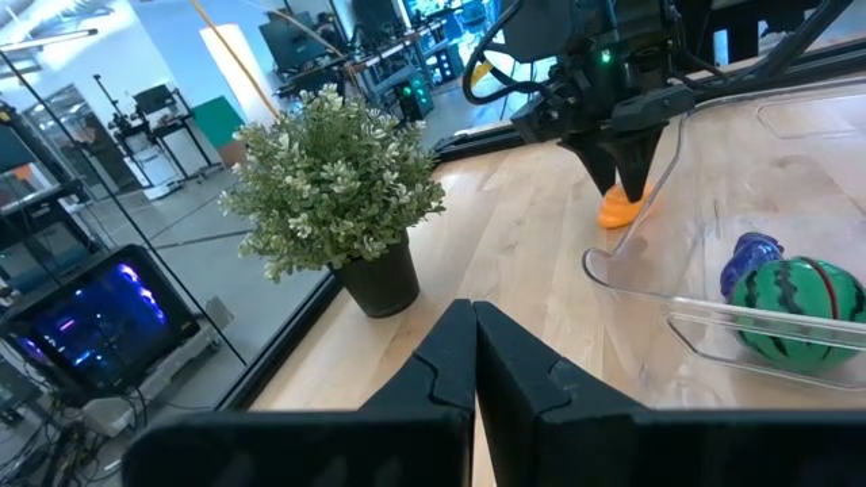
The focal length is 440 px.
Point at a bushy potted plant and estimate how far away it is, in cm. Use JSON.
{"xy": [332, 194], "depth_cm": 33.9}
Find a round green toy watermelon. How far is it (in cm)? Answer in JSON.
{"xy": [799, 286], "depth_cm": 22.9}
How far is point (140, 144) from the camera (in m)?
4.913
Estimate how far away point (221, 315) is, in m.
2.433
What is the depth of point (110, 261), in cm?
209.1
